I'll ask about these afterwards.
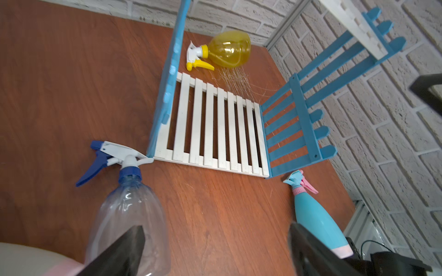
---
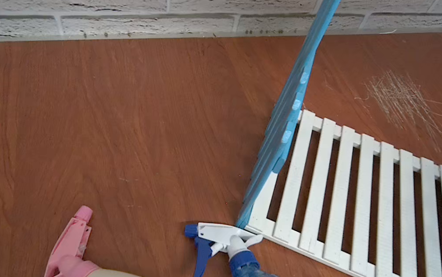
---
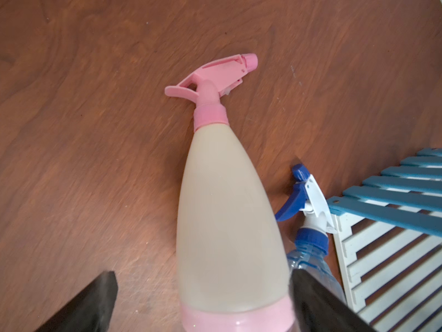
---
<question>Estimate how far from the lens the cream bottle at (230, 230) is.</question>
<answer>0.115 m.</answer>
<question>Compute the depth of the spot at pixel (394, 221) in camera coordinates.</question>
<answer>0.174 m.</answer>
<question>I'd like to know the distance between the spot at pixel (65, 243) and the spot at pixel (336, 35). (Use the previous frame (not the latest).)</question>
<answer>0.595 m.</answer>
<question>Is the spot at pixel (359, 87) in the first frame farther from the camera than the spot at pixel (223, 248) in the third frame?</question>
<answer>Yes.</answer>
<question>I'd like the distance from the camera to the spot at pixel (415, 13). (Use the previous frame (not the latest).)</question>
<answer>0.711 m.</answer>
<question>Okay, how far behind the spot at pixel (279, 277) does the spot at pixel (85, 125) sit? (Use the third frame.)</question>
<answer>0.027 m.</answer>
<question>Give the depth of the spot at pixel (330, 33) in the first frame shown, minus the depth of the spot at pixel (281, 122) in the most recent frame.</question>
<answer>0.349 m.</answer>
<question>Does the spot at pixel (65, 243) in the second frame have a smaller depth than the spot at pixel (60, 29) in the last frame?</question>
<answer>No.</answer>
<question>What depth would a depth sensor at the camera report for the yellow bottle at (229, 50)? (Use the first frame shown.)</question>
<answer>0.454 m.</answer>
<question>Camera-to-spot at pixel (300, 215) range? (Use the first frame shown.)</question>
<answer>0.369 m.</answer>
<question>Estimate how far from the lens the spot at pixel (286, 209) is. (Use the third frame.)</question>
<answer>0.191 m.</answer>
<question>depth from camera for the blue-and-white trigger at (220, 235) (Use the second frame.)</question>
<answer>0.329 m.</answer>
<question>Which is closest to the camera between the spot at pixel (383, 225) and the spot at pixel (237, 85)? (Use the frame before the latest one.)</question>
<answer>The spot at pixel (383, 225).</answer>
